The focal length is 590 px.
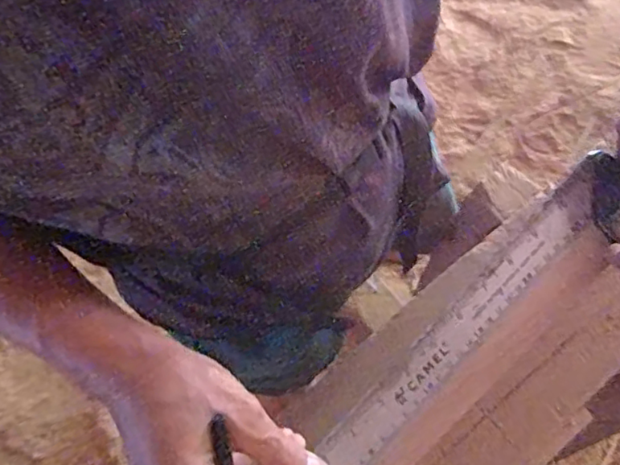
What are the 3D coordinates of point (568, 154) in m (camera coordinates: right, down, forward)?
(0.580, -0.175, 1.234)

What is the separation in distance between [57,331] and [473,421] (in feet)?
0.992

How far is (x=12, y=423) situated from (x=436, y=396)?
1.153m

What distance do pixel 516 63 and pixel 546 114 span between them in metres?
0.145

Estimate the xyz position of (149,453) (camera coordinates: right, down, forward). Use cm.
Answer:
(-8.1, 11.5, 32.7)

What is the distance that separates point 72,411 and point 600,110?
4.193 feet

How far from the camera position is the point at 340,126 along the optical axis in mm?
330

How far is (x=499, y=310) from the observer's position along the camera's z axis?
1.227ft

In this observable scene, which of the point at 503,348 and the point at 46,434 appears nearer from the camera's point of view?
the point at 503,348

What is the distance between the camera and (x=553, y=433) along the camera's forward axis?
44.5 centimetres

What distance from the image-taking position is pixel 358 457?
36.8cm

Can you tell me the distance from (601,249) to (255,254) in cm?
23.1

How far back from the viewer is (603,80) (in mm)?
1247

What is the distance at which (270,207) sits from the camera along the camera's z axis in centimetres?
36.2

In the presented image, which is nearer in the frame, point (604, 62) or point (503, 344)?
point (503, 344)

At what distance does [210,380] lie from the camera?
0.341 metres

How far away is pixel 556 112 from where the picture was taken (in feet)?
4.116

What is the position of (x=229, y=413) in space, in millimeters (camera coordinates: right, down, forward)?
(-42, 99, 336)

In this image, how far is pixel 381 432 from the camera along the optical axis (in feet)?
1.212

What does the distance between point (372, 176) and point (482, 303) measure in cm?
11.4

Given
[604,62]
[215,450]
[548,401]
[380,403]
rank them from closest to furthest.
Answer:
[215,450]
[380,403]
[548,401]
[604,62]

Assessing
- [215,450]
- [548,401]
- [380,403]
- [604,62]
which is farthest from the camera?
[604,62]
